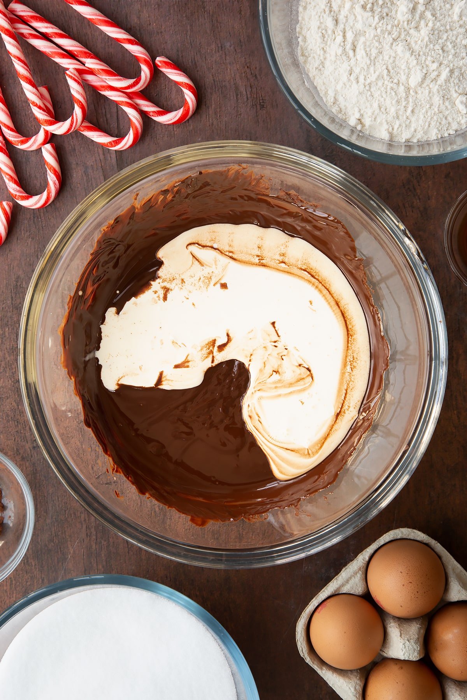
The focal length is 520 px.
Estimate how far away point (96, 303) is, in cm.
30.7
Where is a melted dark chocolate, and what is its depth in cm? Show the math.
Position in the image: (210, 412)
Edges: (202, 174), (202, 521)
Apparent size = 521 - 174 = 347 px
Physical size ≈ 20.5 cm
Depth = focal length · physical size / apparent size = 520 · 20.5 / 347 = 30.7 cm
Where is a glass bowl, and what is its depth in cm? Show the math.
Position in the image: (373, 453)
Edges: (26, 400), (446, 337)
Apparent size = √((446 - 26)² + (400 - 337)²) = 425 px
Physical size ≈ 23.6 cm
Depth = focal length · physical size / apparent size = 520 · 23.6 / 425 = 28.9 cm
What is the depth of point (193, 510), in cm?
30.5
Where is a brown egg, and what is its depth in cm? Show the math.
Position in the image: (406, 578)
Edges: (379, 549), (432, 608)
Apparent size = √((432 - 379)² + (608 - 549)²) = 79 px
Physical size ≈ 4.2 cm
Depth = focal length · physical size / apparent size = 520 · 4.2 / 79 = 27.6 cm
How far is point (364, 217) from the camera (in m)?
0.289
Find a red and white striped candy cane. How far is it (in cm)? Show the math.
Position in the image: (86, 78)
Edges: (10, 6), (134, 143)
Apparent size = √((134 - 10)² + (143 - 6)²) = 185 px
Physical size ≈ 10.5 cm
Depth = focal length · physical size / apparent size = 520 · 10.5 / 185 = 29.5 cm
